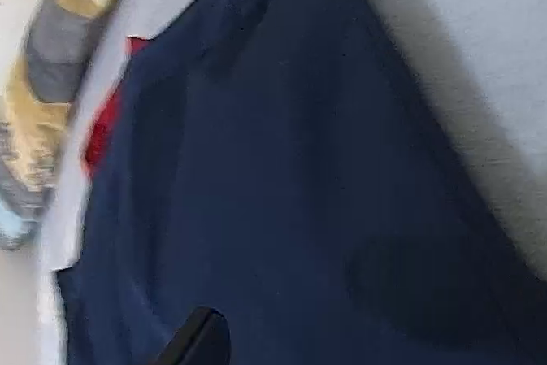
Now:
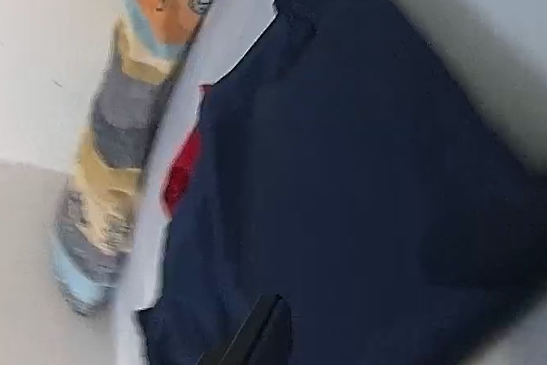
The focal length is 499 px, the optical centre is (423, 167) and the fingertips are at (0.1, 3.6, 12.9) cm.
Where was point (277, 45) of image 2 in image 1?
[217, 10]
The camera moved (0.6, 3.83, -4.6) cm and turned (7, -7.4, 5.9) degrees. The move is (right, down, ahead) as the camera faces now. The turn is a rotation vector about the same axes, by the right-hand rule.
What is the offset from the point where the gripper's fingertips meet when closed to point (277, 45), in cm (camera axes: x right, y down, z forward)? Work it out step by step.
In image 1: (217, 10)
Lens distortion: too large to triangulate
Depth ≈ 32.8 cm
Right of the camera ≈ -10.1 cm
Down from the camera ≈ -8.5 cm
From the fingertips = (right, down, depth) − fingertips = (-10.1, -8.5, 32.8) − (0.1, 3.6, 12.9) = (-10.2, -12.1, 19.9) cm
Between the fingers? no
